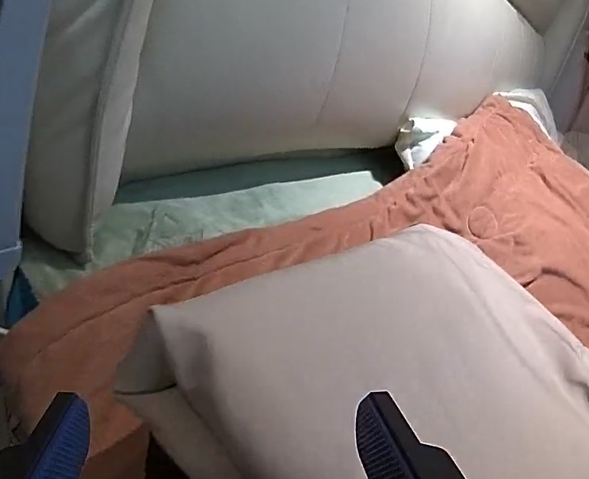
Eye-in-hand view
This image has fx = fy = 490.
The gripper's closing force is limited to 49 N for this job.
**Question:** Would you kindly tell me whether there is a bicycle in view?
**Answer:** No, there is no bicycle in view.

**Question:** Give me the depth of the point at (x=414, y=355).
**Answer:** Maybe 25.5 cm.

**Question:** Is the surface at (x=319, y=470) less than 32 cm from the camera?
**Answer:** Yes.

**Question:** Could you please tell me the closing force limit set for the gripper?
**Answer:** The gripper's closing force limit is 49 N.

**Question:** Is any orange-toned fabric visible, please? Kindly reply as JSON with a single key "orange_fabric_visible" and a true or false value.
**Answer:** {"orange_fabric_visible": true}

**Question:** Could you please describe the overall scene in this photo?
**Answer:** Soft items are spread out in front of a padded, pale grey surface with vertical seams. A folded beige item lies in the foreground, over a rust-orange cloth, with a pale green cloth further back. Two dark, ridged gripper fingers are visible at the bottom edge.

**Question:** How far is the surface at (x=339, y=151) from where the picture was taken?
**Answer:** Its depth is about 75.0 cm.

